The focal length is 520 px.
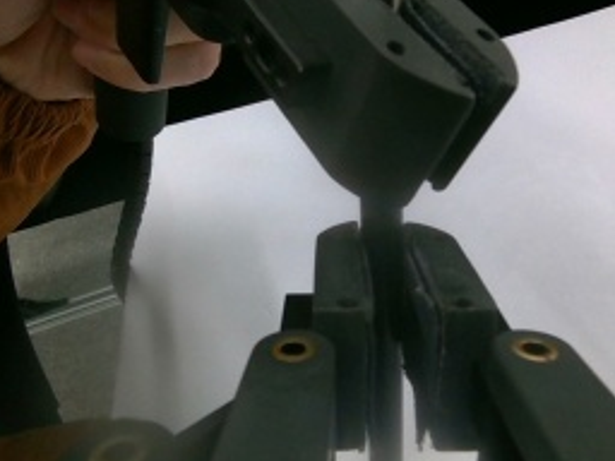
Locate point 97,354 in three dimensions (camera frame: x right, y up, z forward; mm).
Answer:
(-478, -283, 1215)

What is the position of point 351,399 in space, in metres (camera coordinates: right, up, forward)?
(0.007, -0.025, 0.077)

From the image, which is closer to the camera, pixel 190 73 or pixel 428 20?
pixel 428 20

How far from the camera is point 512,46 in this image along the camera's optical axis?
1.553 ft

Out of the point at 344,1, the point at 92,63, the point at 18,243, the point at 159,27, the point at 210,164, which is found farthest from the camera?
the point at 18,243

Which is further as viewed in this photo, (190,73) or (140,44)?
(190,73)

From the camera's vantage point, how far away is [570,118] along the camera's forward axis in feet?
1.172

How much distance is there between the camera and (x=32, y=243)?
5.514 ft

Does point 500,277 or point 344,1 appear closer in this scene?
point 344,1

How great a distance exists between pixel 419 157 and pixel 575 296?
0.656 ft

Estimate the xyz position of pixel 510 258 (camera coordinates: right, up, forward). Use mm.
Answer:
(106, -14, 266)

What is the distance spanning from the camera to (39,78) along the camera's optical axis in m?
0.185

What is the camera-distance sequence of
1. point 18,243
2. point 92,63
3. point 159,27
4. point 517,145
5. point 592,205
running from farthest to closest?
point 18,243, point 517,145, point 592,205, point 92,63, point 159,27

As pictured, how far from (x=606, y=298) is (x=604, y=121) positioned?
0.170 meters

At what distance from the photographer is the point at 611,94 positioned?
0.370 m

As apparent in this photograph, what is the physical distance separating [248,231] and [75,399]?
977 mm

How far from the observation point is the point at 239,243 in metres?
0.327

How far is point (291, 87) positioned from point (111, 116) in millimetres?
115

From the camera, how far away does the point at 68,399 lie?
1.130m

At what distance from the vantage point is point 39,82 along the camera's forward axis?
0.611 feet

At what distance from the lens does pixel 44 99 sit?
19.6 centimetres
